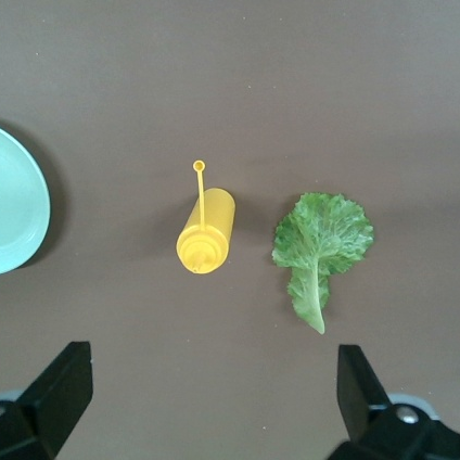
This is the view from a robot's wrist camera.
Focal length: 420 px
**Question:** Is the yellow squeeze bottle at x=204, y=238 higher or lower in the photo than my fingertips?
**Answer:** higher

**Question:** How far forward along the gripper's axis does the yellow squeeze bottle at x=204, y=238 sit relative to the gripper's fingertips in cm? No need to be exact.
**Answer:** 21

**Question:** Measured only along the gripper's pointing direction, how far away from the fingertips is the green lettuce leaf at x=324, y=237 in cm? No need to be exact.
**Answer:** 34

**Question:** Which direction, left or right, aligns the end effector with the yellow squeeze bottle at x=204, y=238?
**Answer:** left

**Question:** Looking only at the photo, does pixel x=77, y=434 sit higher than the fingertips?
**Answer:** no

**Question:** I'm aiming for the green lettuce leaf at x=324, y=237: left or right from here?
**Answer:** right

